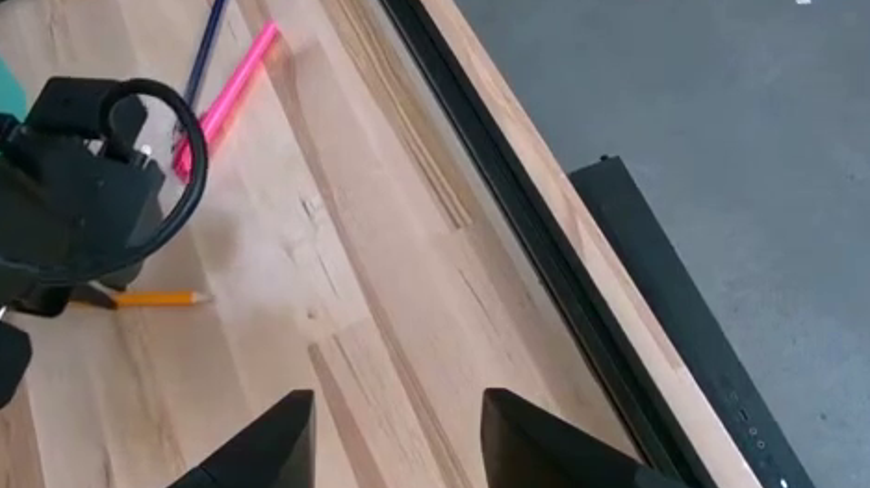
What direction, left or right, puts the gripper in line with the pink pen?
left
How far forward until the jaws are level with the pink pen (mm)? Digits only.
355
